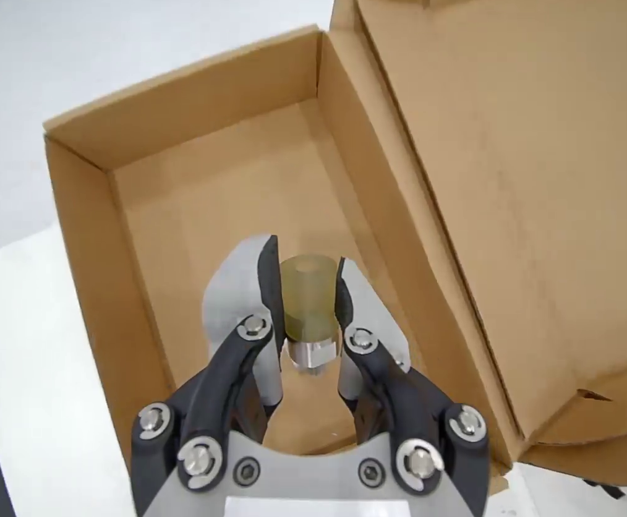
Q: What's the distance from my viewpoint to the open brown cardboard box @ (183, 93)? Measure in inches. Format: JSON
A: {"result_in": 8.3}
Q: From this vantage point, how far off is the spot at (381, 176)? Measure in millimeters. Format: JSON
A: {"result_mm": 205}
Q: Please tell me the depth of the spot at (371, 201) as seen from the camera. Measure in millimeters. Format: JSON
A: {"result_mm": 235}
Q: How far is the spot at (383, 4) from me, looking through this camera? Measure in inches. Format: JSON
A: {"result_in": 8.3}
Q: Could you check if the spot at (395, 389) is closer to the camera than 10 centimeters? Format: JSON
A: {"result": true}
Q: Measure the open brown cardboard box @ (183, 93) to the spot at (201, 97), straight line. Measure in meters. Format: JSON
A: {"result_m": 0.014}
